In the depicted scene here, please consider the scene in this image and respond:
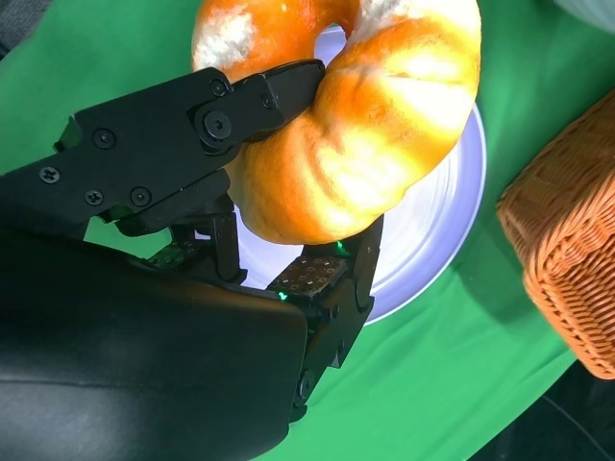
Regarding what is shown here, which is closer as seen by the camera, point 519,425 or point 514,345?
point 514,345

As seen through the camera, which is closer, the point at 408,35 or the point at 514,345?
the point at 408,35

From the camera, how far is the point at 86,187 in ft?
0.211

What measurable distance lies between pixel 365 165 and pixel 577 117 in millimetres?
260

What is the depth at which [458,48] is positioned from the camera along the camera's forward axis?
84mm

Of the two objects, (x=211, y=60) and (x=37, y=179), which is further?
(x=211, y=60)

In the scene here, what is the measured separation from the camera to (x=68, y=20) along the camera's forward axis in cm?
16.8

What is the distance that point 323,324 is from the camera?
0.097 m

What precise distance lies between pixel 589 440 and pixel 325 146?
729mm

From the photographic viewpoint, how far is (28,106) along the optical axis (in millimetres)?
177

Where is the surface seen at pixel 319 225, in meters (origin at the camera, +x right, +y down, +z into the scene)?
(0.002, -0.001, 0.102)

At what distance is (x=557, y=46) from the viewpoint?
0.243m

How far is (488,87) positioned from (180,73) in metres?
0.190

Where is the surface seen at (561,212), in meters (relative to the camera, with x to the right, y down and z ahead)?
(0.143, -0.010, 0.212)

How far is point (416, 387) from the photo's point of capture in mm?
346

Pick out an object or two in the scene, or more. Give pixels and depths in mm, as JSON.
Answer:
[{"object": "plate", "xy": [428, 241], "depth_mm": 271}]

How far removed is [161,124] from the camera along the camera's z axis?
0.236 ft

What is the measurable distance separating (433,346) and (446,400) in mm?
81
